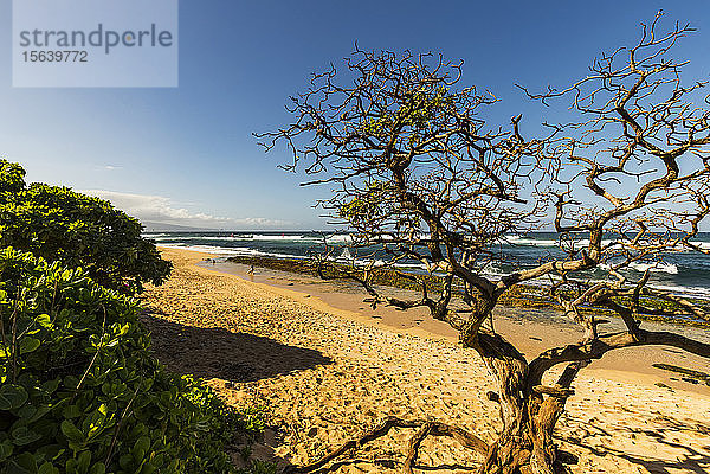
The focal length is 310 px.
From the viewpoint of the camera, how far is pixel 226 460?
9.89ft

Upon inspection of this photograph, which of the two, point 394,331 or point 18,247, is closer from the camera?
point 18,247

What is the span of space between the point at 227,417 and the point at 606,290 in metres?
5.24

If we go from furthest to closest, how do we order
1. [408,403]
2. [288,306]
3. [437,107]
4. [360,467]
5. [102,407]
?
1. [288,306]
2. [408,403]
3. [360,467]
4. [437,107]
5. [102,407]

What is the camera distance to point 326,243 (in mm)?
3832

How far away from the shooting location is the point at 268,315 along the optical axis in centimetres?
1403

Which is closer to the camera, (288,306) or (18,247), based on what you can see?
(18,247)

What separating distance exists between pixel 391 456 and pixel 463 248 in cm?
361

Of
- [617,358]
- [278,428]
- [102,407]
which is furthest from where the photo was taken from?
[617,358]

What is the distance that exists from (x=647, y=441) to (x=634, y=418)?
3.48 ft

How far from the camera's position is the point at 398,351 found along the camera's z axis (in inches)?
413

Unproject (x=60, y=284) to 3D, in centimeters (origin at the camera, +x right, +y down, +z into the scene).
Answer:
(-150, 24, 158)

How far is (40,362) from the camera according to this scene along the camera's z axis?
4.15 feet

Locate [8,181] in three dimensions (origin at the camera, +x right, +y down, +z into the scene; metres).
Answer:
(-7.73, -1.23, 6.91)

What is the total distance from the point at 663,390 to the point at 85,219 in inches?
594

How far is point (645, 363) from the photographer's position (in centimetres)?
1099

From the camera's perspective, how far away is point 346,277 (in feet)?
13.9

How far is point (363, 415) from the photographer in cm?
629

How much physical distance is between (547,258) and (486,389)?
16.7 ft

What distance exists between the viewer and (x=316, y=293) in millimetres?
21375

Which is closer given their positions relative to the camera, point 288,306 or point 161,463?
point 161,463

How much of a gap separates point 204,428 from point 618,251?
171 inches

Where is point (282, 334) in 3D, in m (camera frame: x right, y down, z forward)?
(-2.68, 3.59, 11.39)
